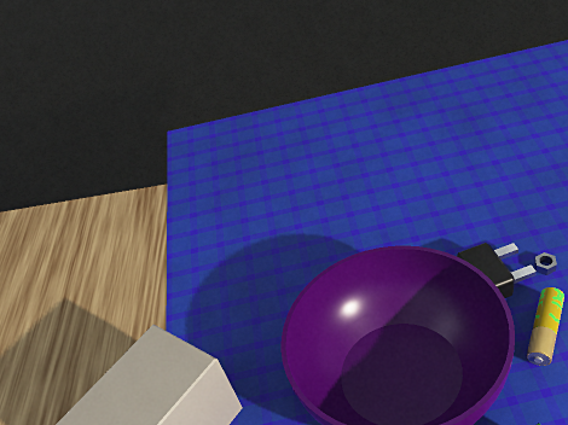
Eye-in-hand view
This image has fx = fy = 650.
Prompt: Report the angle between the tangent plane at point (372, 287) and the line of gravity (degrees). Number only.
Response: 32

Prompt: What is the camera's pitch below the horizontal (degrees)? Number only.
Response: 42

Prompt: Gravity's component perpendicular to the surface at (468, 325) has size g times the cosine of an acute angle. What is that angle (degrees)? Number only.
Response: 45

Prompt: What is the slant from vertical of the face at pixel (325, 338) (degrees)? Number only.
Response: 44

